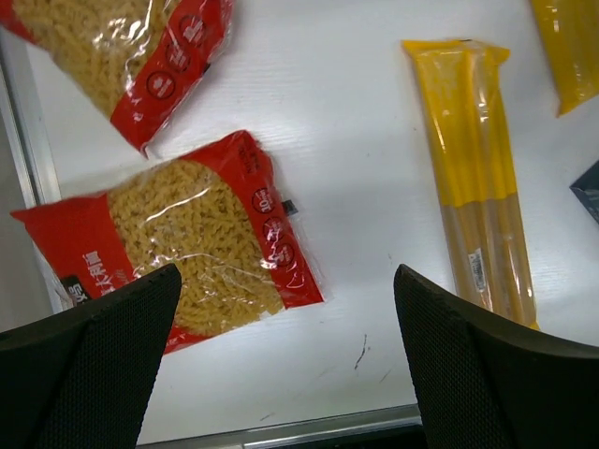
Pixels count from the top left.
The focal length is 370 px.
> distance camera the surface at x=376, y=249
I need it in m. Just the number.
0.367
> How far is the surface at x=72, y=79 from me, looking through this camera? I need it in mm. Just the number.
292
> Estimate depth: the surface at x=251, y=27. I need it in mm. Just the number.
325
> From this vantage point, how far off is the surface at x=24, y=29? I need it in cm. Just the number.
27.8
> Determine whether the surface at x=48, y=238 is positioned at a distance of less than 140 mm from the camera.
no
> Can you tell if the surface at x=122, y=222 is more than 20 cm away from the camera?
yes
